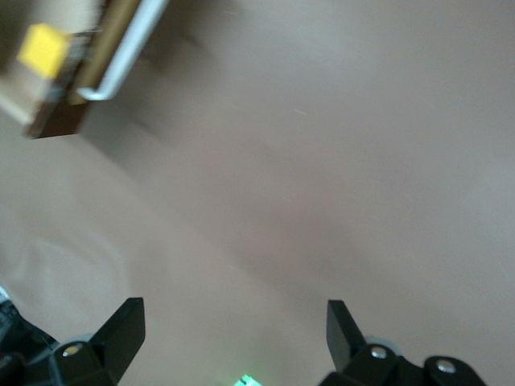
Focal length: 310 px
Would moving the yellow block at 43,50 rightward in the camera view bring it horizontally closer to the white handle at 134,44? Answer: Yes
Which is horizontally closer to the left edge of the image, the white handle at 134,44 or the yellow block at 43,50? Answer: The yellow block
